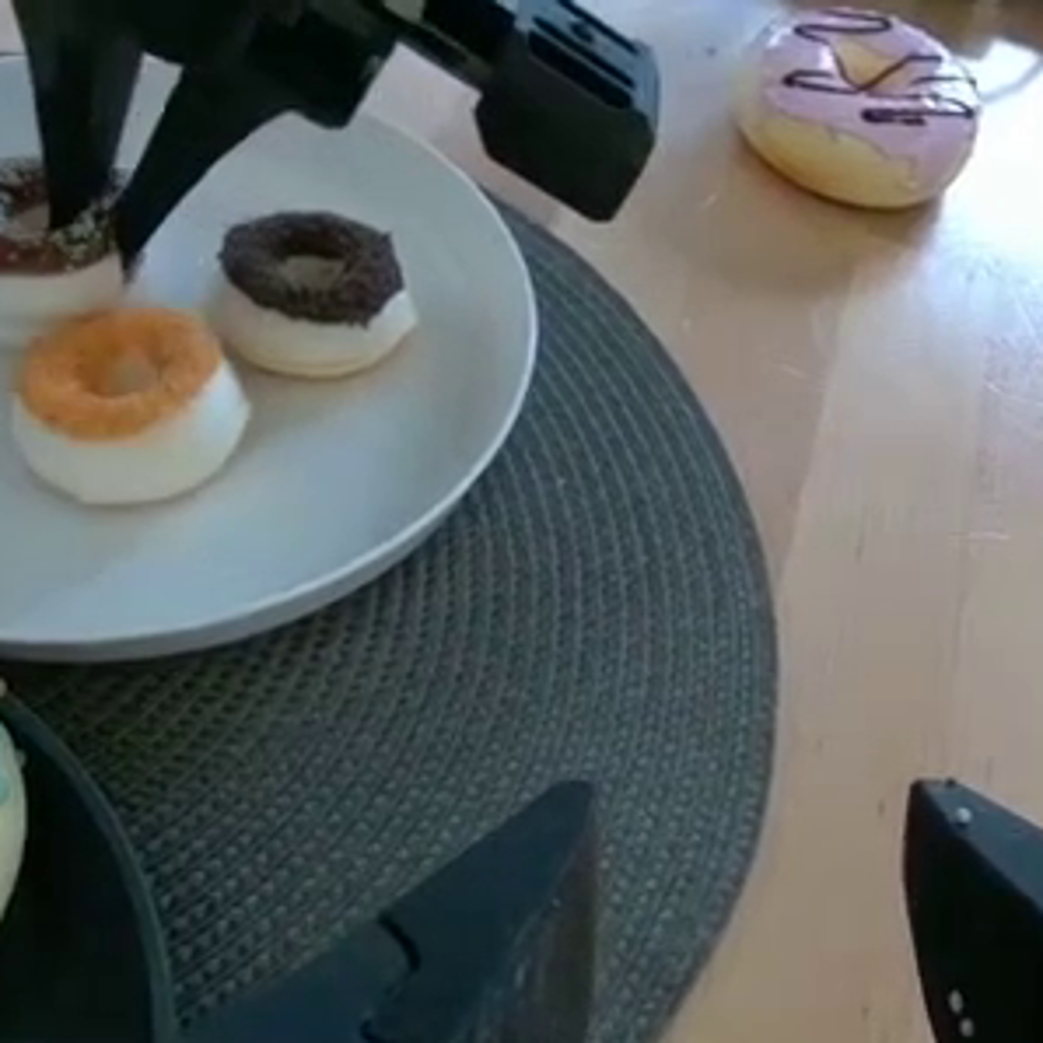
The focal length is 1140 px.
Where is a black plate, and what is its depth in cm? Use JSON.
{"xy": [68, 985], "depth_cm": 18.6}
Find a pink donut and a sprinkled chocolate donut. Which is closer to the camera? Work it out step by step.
Pink donut: at (862, 103), depth ≈ 37.1 cm
Sprinkled chocolate donut: at (309, 264), depth ≈ 28.1 cm
Compare the depths: 28.1 < 37.1
Closer to the camera: sprinkled chocolate donut
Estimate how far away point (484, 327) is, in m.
0.298
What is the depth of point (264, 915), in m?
0.211
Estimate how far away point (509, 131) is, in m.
0.210
